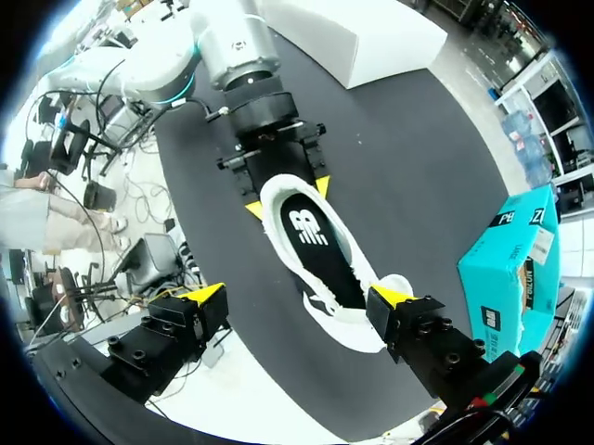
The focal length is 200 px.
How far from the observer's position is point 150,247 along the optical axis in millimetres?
774

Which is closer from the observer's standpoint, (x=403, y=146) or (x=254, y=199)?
(x=254, y=199)

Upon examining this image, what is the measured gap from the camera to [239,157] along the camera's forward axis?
23.4cm

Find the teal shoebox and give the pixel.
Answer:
(511,269)

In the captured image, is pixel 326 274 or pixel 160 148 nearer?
pixel 326 274

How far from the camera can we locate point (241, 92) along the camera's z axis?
0.595 feet

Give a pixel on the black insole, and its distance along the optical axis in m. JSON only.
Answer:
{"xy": [316, 237], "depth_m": 0.256}

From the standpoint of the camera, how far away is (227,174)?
315 mm

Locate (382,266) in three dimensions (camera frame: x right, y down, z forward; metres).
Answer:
(0.134, 0.077, 0.288)

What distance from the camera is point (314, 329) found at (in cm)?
28.3

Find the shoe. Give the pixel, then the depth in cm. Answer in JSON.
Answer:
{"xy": [324, 269], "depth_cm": 25.1}

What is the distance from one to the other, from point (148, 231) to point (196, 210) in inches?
46.49

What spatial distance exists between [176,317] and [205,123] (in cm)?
38.1

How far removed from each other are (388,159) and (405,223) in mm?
113

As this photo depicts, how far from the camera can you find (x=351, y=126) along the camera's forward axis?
0.315 meters

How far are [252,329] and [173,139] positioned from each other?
407 millimetres

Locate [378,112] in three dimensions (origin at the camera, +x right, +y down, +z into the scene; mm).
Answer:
(152, -204, 317)

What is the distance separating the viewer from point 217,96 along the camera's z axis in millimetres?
338

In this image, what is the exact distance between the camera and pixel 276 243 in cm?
22.6

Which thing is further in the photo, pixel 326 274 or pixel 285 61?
pixel 285 61
